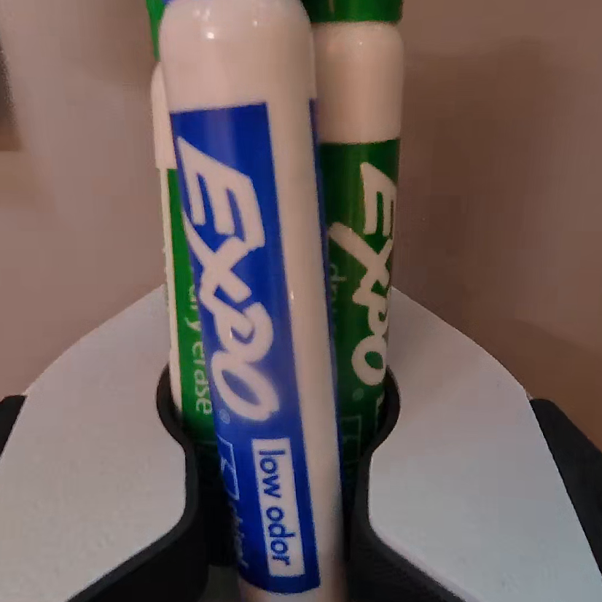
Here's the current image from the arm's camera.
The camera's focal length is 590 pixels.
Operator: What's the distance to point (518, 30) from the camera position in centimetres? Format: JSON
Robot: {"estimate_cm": 15.2}
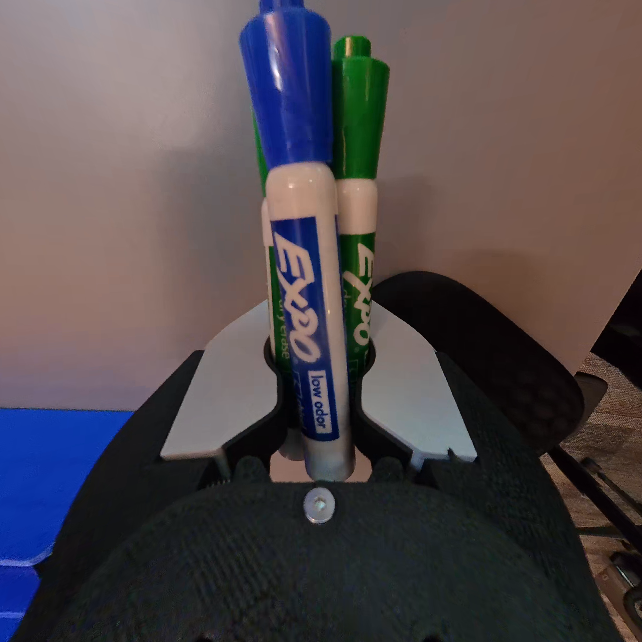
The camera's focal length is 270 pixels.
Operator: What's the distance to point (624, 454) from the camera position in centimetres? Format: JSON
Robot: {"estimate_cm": 125.3}
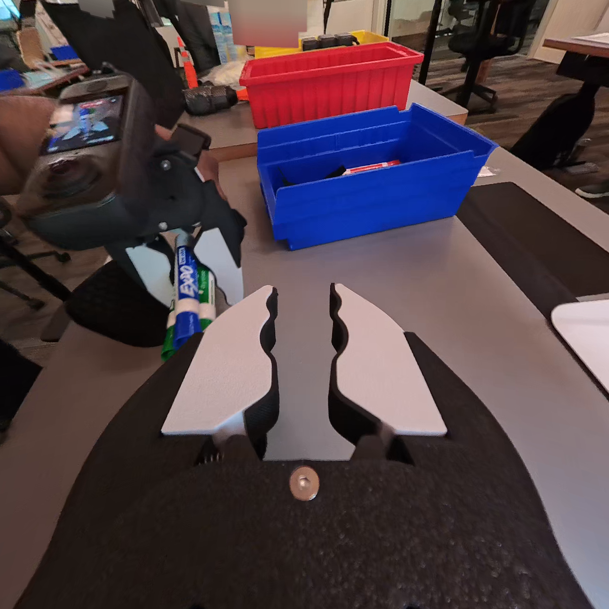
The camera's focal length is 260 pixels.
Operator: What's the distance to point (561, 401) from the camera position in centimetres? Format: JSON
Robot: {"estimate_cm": 22.1}
